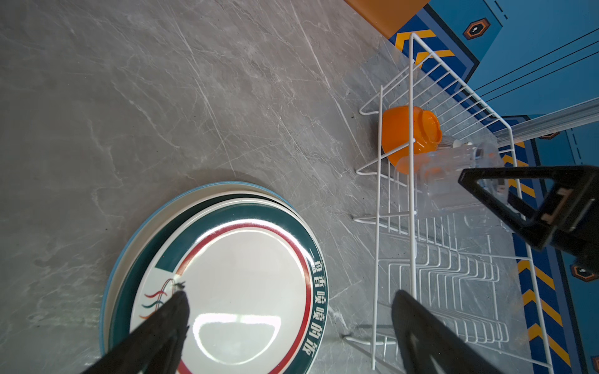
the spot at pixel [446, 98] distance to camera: 58.9 centimetres
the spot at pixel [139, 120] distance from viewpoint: 21.5 centimetres
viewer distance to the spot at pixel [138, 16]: 23.4 centimetres
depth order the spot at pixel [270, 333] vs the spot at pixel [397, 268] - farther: the spot at pixel [397, 268]
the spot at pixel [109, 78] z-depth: 21.0 centimetres
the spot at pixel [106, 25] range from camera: 21.7 centimetres
